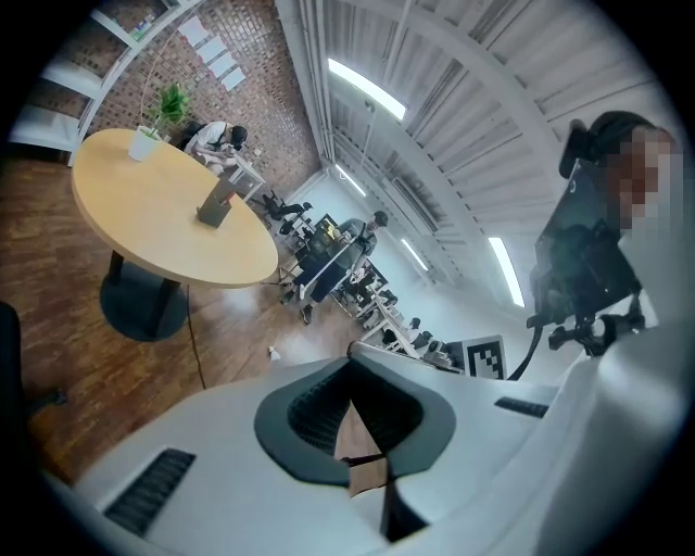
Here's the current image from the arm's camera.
i need the depth for the pen holder at (216,202)
A. 0.89 meters
B. 3.61 meters
C. 0.44 meters
D. 1.80 meters
C
Compare the depth of point (469,364) and point (338,191). Which is farther?
A. point (338,191)
B. point (469,364)
A
What's the distance to point (371,192) from the camera position?
A. 4.32 meters
B. 2.62 meters
A
Please tell me the depth of point (337,351) as seen from the camera.
A. 3.68 meters
B. 2.11 meters
C. 6.42 meters
B
Between point (469,364) and the pen holder at (216,202), what's the distance?
A. 0.37 meters
B. 1.47 meters
C. 0.74 meters
D. 2.91 meters
C
am i right that point (462,220) is further from camera than point (319,203)
A. No
B. Yes
A
Where along the depth axis is point (317,308), counting from the camera?
A. 1.72 meters
B. 2.66 meters
C. 4.11 meters
D. 6.34 meters
B
Length of the straight line joining point (338,191) and point (371,192)?
A. 0.53 meters
B. 3.42 meters
C. 0.98 meters
D. 1.83 meters
C
